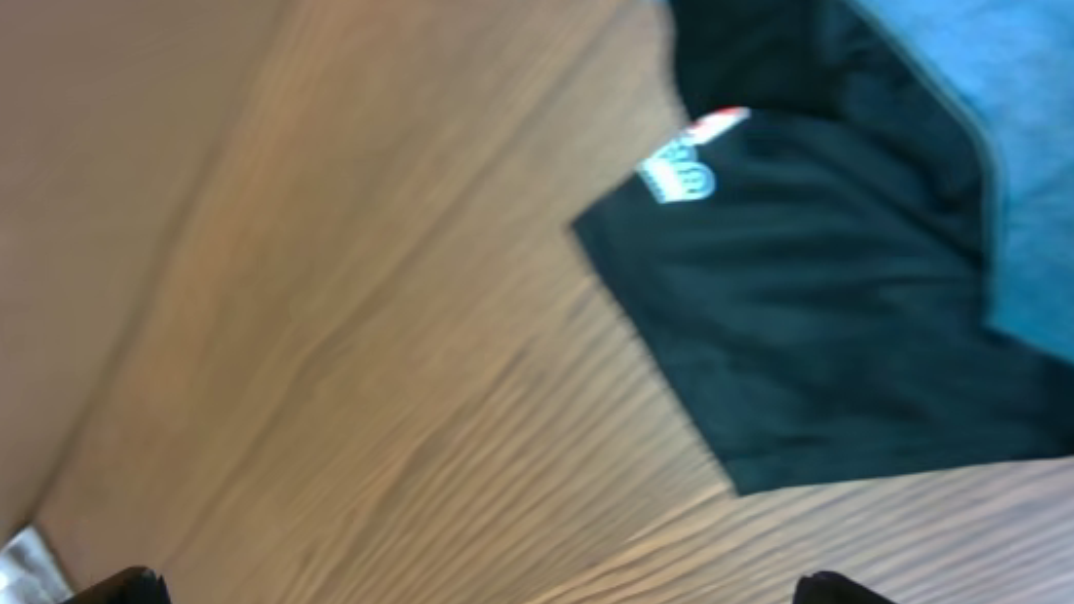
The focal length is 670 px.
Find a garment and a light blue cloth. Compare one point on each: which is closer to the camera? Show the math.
Garment: at (793, 270), depth ≈ 28.2 cm
Light blue cloth: at (1029, 58), depth ≈ 20.5 cm
Comparison: 20.5 < 28.2
Closer to the camera: light blue cloth
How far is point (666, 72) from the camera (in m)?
0.300
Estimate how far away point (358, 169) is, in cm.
40.8
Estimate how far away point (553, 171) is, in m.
0.342
